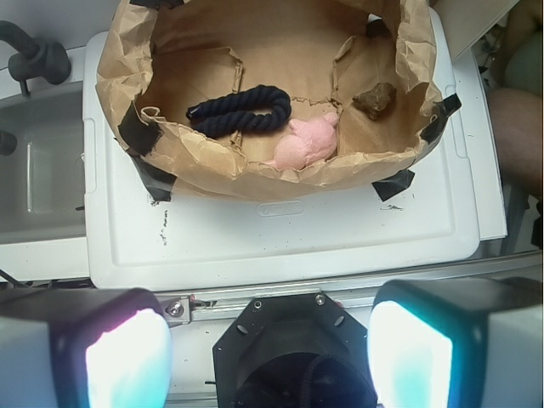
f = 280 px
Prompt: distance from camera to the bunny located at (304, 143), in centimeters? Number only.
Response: 25.9

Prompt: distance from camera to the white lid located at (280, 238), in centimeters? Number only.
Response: 28.2

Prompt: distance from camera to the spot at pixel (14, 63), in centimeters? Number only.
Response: 28.7

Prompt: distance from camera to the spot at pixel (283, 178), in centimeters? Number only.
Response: 16.2

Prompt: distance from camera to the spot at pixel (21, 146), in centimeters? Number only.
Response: 32.3

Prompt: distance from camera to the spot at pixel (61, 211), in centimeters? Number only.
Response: 31.0

